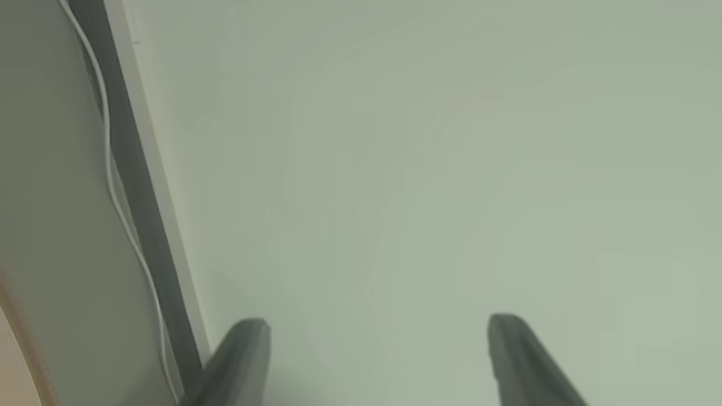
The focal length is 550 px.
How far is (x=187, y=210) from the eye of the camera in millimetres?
786

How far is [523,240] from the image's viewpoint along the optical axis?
0.69m

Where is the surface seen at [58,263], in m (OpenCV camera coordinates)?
(-0.356, 0.071, 0.651)

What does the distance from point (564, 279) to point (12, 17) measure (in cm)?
69.7

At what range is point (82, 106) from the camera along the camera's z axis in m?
0.71

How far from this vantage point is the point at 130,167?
76.5 cm

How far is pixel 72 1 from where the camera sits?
0.69 meters

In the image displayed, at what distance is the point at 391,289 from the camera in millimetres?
760

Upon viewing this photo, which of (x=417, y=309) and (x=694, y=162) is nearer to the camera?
(x=694, y=162)

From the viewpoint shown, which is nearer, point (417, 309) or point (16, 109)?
point (16, 109)

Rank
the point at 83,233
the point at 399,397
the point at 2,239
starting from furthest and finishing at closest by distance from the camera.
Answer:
the point at 399,397 > the point at 83,233 > the point at 2,239

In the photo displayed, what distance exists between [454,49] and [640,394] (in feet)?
1.76

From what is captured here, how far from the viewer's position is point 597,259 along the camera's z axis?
672 mm

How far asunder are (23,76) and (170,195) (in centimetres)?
22.5

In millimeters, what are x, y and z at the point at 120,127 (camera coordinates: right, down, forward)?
(-311, -96, 745)

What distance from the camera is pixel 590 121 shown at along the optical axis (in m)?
0.62

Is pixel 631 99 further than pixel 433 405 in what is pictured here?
No

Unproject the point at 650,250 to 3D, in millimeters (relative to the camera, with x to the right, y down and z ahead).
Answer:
(359, 57, 652)

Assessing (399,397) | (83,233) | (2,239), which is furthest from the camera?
(399,397)

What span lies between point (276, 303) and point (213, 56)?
0.35 m

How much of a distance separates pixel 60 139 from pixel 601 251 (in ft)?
2.19

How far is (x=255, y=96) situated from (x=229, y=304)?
324 millimetres

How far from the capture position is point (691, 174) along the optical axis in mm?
610
